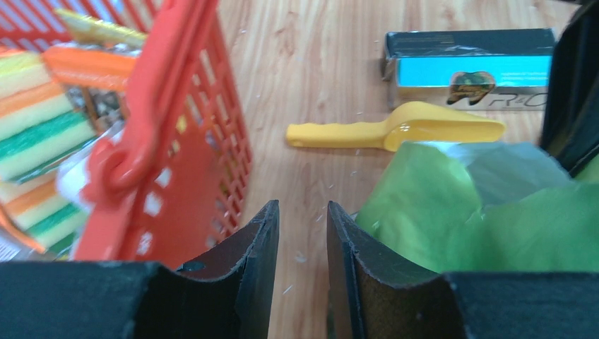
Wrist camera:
Quick one: the handle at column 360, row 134 wider than 1 cm? Reply YES or NO.

YES.

Please state how far the handle at column 360, row 134 has to travel left/right, up/down and forward/back, in directions relative to the camera, to get to the scoop at column 421, row 121. (Unit: centimetres)

5.7 to the right; 1.0 up; 2.6 back

